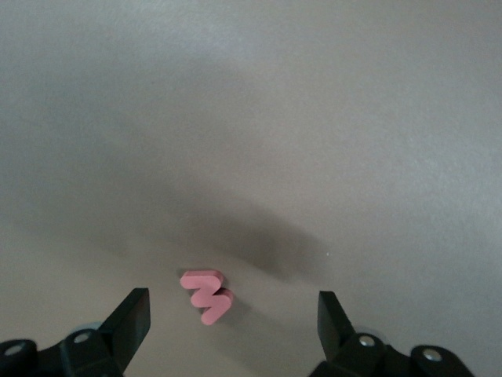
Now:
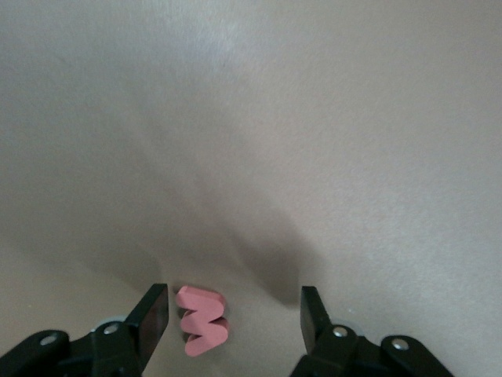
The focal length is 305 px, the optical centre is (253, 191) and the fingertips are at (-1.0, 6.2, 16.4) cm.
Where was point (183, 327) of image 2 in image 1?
[192, 302]
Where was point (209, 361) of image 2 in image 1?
[221, 324]
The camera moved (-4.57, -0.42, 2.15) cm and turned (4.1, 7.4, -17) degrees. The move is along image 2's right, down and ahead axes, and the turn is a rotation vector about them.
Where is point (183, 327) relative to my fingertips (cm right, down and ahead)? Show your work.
In image 1: (192, 302)
Lens distortion: small
With the camera's turn undone = (192, 302) rotated by (-4.1, -7.4, 17) degrees = (112, 302)
Disparity in x = 112 − 183 = -71 px
Pixels from centre = 112 − 253 = -141 px
Depth = (focal length × move right − pixels from centre × move ahead) / disparity = (305 × (-4.57) − (-141) × 2.15) / (-71) = (-1393.85 − (-303.15)) / (-71) = -1090.7 / (-71) = 15.4 cm
Right of the camera = (x − centre x) × depth / focal length = (183 − 253) × 15.4 / 305 = -3.5 cm
Down from the camera = (y − centre y) × depth / focal length = (327 − 191) × 15.4 / 305 = 6.9 cm
From the fingertips = (right, down, depth) − fingertips = (-3.5, 6.9, 15.4) − (-1.0, 6.2, 16.4) = (-2.5, 0.7, -1.0) cm
If I closed now, would that point be between the fingertips? maybe
